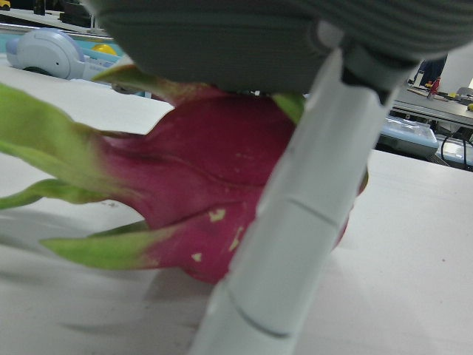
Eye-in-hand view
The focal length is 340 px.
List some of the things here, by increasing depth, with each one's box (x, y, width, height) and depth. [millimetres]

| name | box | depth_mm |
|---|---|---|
| light blue plastic device | [84, 0, 389, 355] | 69 |
| red dragon fruit | [0, 65, 303, 218] | 132 |
| light blue plastic device | [6, 28, 114, 52] | 510 |
| light blue plastic device | [378, 116, 61, 42] | 602 |
| yellow ball | [92, 44, 25, 11] | 820 |

